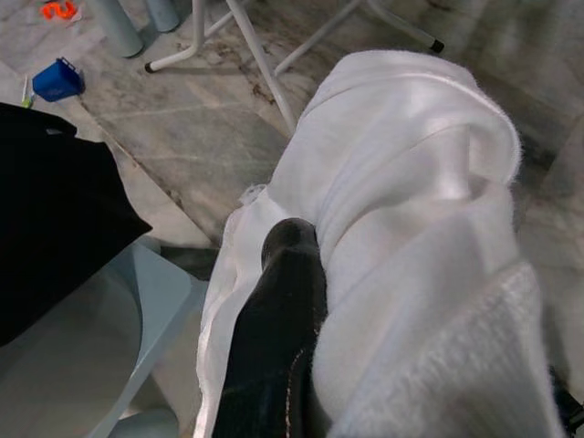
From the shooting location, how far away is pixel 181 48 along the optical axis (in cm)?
102.5

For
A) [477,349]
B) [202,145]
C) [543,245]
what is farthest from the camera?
[202,145]

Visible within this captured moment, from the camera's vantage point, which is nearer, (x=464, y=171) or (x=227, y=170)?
(x=464, y=171)

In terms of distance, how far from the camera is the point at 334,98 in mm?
108

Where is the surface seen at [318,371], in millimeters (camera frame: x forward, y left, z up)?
(63, -4, -26)

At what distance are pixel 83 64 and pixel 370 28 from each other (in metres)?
0.807

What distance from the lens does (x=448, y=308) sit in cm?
6.4

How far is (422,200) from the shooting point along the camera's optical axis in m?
0.070

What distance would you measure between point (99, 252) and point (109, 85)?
0.870 metres

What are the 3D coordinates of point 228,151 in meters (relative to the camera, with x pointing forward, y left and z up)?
(0.893, 0.160, 0.163)

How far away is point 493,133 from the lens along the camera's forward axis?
3.07 inches

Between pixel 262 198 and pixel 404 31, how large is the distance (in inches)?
36.81

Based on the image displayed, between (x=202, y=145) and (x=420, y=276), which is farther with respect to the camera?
(x=202, y=145)

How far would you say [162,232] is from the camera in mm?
835

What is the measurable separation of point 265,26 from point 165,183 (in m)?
0.527

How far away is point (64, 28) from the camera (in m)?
1.095

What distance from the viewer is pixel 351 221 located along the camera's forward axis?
2.82 inches

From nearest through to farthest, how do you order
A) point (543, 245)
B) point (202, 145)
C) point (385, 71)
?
1. point (385, 71)
2. point (543, 245)
3. point (202, 145)

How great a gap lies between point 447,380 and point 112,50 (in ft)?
4.072

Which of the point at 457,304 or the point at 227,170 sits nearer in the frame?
the point at 457,304

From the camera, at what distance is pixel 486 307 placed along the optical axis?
6.5cm

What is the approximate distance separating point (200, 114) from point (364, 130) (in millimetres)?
919

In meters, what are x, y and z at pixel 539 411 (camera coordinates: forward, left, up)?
(0.060, -0.040, -0.032)
